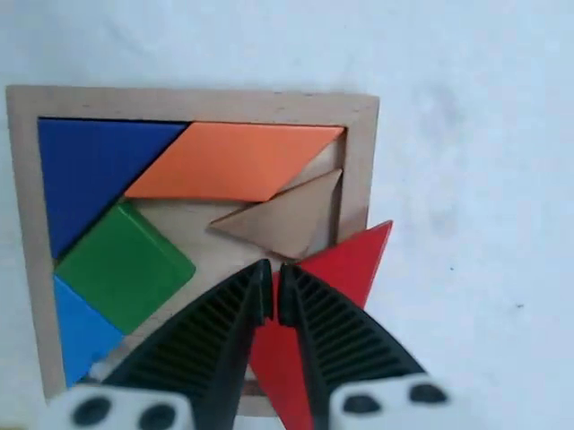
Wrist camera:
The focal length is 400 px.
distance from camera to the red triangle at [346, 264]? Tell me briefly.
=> About 14.5 centimetres from the camera.
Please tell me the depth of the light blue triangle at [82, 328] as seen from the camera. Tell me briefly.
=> Around 15.9 centimetres.
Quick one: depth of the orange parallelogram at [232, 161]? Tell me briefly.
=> I'd say 14.2 centimetres.
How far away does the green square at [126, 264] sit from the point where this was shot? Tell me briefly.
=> I'd estimate 14.9 centimetres.
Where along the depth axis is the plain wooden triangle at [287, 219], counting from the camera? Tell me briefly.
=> It's roughly 14.9 centimetres from the lens.
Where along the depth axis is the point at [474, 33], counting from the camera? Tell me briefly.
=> Around 13.7 centimetres.
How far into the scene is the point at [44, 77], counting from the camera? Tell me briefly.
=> Estimated at 14.1 centimetres.
